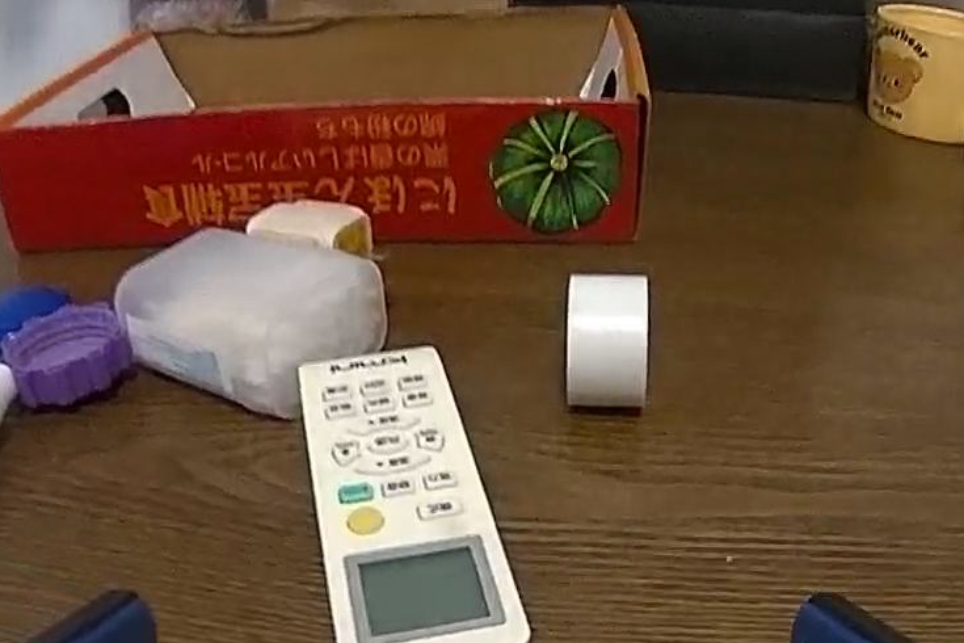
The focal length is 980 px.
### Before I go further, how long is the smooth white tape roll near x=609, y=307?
1.7 in

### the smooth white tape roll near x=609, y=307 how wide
1.0 in

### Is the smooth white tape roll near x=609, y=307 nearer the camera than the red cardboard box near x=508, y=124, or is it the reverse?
the smooth white tape roll

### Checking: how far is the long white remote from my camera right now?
10.0 in

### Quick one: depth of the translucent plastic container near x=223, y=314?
12.8 in

